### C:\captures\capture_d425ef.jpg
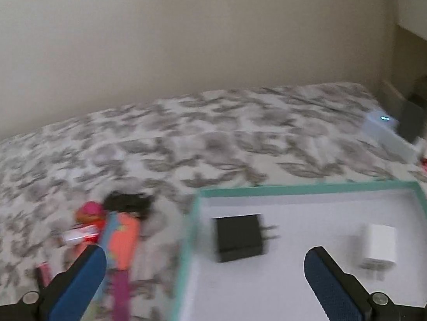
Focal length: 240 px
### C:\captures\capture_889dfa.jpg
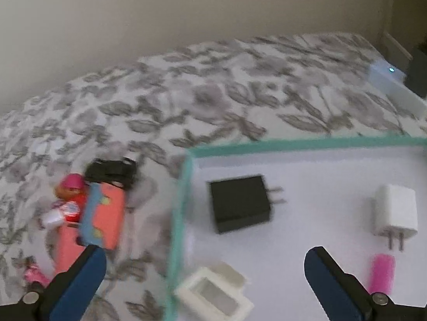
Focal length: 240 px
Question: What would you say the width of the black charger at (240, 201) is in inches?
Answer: 2.0

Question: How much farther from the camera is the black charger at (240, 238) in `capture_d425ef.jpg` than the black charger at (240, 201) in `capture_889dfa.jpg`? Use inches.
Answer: 1.3

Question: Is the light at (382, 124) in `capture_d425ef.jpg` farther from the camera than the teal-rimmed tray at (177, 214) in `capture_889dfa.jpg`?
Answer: Yes.

